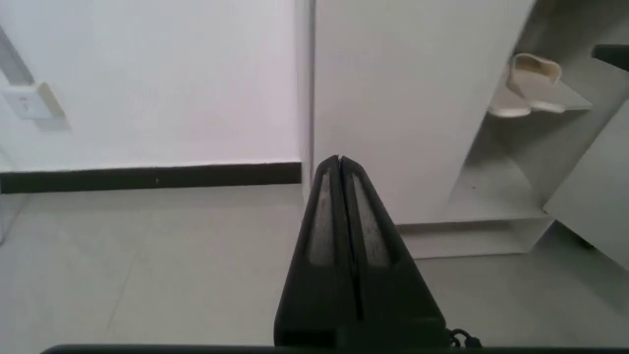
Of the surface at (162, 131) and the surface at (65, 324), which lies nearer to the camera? the surface at (65, 324)
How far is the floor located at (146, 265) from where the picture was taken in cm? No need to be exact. approximately 57 cm
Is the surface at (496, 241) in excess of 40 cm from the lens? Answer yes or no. yes
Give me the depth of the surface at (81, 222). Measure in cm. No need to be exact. approximately 63 cm
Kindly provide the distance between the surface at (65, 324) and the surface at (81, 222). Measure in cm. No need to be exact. approximately 20 cm
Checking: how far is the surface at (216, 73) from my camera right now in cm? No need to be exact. approximately 55 cm
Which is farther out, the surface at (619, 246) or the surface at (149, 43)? the surface at (149, 43)
